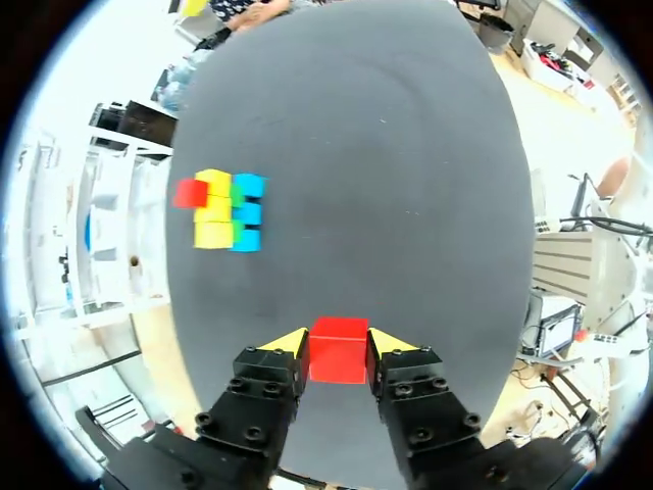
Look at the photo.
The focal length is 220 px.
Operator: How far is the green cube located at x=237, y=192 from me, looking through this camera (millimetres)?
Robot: 253 mm
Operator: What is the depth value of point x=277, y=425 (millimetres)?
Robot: 46 mm
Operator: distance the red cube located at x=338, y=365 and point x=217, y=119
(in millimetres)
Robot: 451 mm
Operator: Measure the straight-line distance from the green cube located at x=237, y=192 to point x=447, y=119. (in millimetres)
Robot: 291 mm
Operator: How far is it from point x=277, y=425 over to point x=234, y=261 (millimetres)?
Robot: 306 mm
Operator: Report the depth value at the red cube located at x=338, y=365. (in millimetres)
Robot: 98 mm
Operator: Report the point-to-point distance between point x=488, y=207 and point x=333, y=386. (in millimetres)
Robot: 324 mm
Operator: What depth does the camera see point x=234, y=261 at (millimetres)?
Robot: 313 mm
